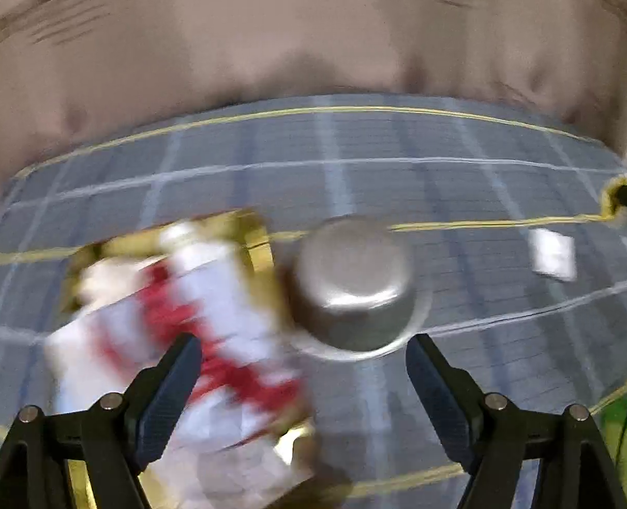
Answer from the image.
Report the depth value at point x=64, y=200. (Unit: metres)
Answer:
Its depth is about 0.334 m.
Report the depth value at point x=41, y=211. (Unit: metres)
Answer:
Its depth is about 0.324 m.
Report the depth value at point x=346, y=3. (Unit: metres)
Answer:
Its depth is about 0.323 m.
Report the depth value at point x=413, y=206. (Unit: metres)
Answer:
Its depth is about 0.317 m.
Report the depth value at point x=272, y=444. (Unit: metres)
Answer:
Its depth is about 0.148 m.
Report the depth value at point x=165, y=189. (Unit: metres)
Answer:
Its depth is about 0.334 m.
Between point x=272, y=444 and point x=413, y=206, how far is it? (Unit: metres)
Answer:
Somewhere around 0.259 m.
